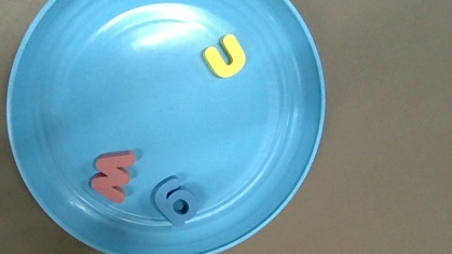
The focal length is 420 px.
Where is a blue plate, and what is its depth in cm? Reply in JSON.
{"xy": [111, 76], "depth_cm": 26.6}
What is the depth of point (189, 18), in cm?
26.6
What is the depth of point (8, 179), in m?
0.273
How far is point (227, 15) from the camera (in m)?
0.267
